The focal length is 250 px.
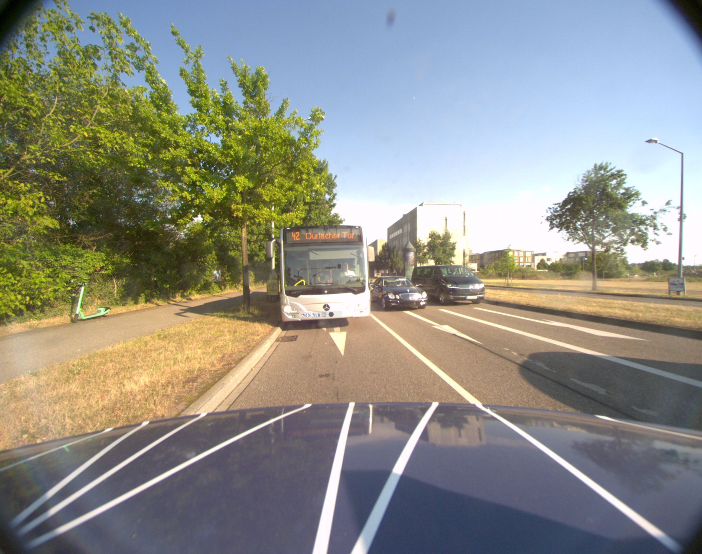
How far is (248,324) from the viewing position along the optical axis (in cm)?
771

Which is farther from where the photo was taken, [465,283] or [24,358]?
[465,283]

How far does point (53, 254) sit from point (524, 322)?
46.3 ft

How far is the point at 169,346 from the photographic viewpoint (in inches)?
211

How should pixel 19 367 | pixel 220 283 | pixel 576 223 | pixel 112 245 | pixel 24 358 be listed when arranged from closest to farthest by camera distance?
pixel 19 367 < pixel 24 358 < pixel 112 245 < pixel 220 283 < pixel 576 223

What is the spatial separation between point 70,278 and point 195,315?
3.61 m

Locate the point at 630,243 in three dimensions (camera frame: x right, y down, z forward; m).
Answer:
(23.08, -3.02, 20.45)

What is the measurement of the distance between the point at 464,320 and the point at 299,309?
533 centimetres

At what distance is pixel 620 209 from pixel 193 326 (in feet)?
99.2

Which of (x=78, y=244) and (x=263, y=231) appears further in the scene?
(x=263, y=231)

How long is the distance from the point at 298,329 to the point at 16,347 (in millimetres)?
5999

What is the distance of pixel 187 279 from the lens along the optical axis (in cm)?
1395

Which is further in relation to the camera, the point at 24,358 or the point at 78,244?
the point at 78,244

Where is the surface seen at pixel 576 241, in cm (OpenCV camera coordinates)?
(2229, -376, 2449)

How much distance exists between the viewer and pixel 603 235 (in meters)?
23.2

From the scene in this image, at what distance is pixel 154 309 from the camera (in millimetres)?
10505

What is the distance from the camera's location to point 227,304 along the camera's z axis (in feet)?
42.4

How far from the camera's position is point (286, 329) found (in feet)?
25.9

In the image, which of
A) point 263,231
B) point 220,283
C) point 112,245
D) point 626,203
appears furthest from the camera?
point 626,203

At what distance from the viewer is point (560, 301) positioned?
11227 mm

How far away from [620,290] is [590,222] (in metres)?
6.99

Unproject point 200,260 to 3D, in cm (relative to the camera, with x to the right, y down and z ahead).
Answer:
(-926, -120, 1505)

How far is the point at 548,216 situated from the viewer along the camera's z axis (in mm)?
22930
